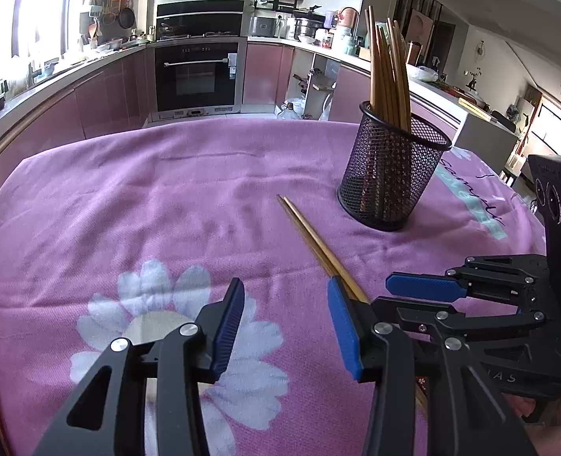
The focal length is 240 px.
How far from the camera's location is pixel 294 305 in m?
0.15

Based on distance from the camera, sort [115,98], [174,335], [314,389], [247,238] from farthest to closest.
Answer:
[115,98] > [247,238] > [314,389] > [174,335]

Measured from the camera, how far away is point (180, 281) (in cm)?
15.1

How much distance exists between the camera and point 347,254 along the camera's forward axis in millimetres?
187

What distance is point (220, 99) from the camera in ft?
6.65

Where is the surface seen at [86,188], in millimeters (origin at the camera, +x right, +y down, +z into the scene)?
(-213, -41, 199)

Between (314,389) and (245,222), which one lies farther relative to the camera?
(245,222)

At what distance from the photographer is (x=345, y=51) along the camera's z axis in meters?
1.12

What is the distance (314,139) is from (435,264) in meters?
0.22

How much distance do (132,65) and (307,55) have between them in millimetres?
1314

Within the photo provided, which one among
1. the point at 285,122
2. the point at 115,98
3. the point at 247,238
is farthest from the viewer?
the point at 115,98

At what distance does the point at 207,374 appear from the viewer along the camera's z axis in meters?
0.06

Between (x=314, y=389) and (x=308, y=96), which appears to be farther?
(x=308, y=96)

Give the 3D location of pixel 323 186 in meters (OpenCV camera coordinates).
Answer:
(0.045, -0.043, 0.246)

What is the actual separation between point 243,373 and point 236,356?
0.01 m

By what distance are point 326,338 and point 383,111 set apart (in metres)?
0.20

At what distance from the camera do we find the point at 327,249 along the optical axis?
189 mm

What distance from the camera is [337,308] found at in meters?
0.10

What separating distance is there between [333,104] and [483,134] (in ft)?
2.94

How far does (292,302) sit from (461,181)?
35.7cm

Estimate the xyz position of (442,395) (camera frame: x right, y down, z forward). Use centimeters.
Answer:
(4.6, 4.9, 4.5)

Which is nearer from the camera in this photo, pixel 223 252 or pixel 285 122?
pixel 223 252

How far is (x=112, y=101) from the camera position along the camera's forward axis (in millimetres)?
951
